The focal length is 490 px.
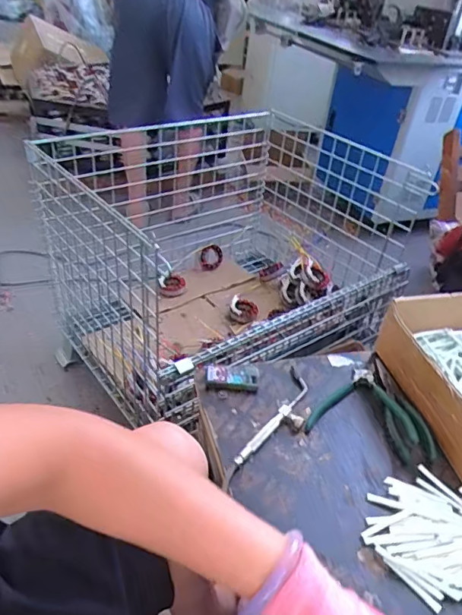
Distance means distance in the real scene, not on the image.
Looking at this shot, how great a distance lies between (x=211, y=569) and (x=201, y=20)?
1.705 m

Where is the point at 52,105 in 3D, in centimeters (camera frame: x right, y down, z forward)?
(-88.2, -99.4, 239.3)

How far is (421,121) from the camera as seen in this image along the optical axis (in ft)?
6.115

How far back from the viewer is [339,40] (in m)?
2.018

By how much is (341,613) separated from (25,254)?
1871mm

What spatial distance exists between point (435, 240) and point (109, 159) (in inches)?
50.64

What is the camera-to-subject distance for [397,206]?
50.95 inches

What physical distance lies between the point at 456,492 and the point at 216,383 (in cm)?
29.7

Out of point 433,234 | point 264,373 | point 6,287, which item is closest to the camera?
point 264,373

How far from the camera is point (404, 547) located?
469 mm

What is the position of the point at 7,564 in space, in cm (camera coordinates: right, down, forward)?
(-19.8, 22.8, 43.0)

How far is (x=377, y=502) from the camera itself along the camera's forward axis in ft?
1.682

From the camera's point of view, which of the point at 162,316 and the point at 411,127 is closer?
the point at 162,316

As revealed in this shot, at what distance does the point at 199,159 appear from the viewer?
1.496 m

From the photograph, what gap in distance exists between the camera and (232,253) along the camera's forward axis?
1.768 metres

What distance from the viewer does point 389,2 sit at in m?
1.908

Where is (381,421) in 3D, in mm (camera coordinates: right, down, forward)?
(184, 140, 595)

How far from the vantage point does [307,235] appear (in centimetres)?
161.6

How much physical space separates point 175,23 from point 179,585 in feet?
5.037

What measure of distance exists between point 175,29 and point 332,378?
1374mm

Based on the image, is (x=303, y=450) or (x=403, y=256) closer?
(x=303, y=450)

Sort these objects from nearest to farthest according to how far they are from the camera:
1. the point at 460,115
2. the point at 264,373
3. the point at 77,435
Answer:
the point at 77,435, the point at 264,373, the point at 460,115

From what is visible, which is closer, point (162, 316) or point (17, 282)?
point (162, 316)
